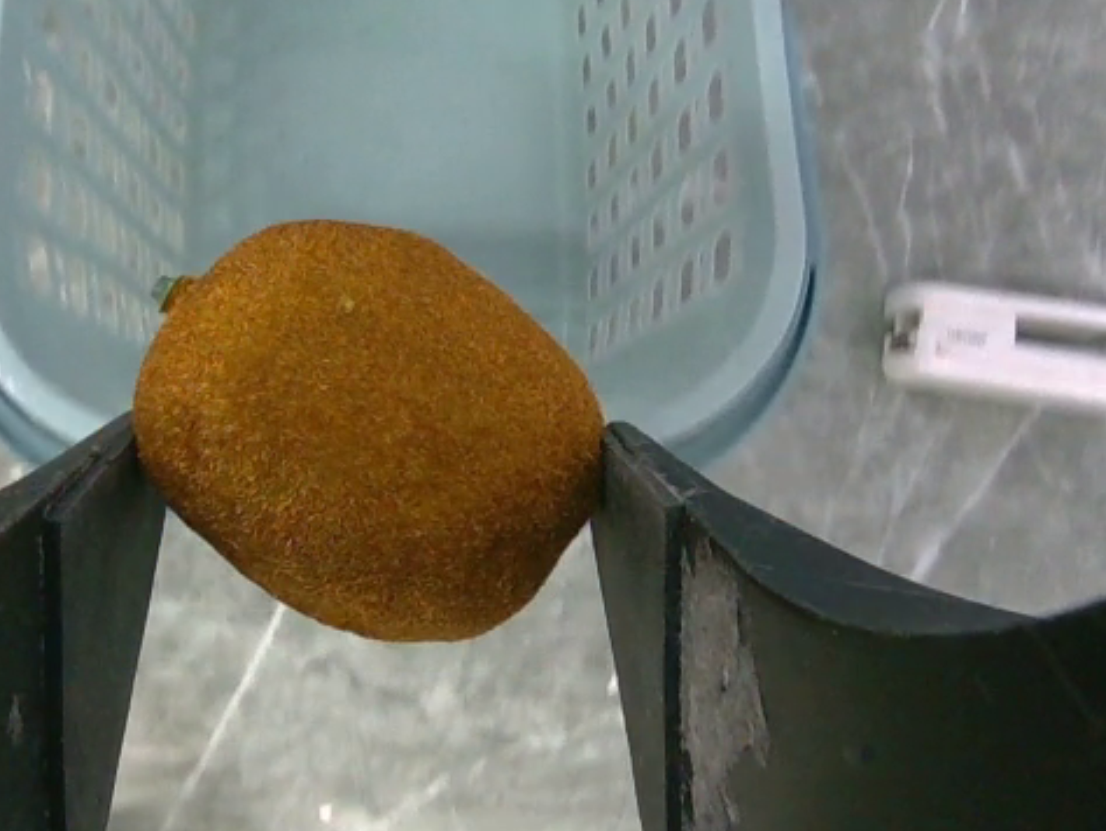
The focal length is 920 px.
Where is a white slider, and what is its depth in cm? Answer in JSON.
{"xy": [1046, 353], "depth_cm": 35.1}
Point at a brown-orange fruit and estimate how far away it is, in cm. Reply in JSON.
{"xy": [358, 419], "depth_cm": 12.4}
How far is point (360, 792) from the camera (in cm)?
33.9
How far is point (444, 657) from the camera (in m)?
0.349
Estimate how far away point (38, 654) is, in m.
0.097
